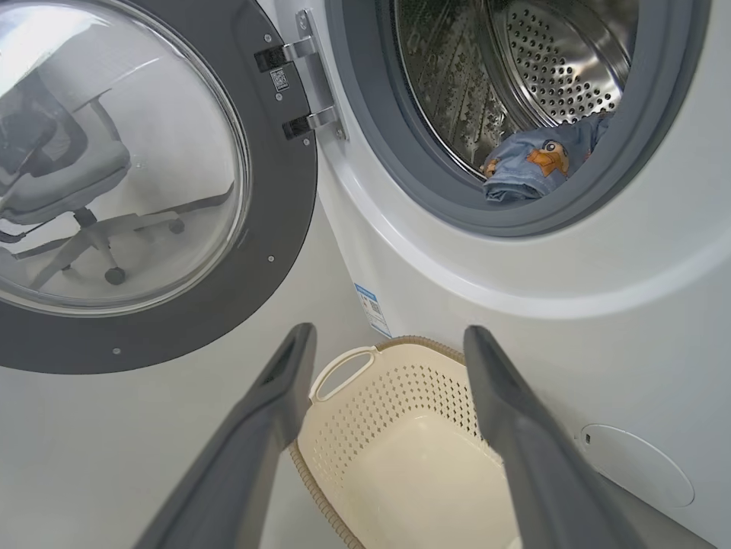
Tell me which of the spot at pixel (x=609, y=182) and the spot at pixel (x=599, y=23) is more distant from the lens. the spot at pixel (x=599, y=23)
Where in the image can you see the office chair? (x=68, y=175)
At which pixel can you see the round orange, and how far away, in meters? no round orange in view
Depth of the spot at pixel (x=499, y=123) from the viewer? (in meters) 0.533 meters
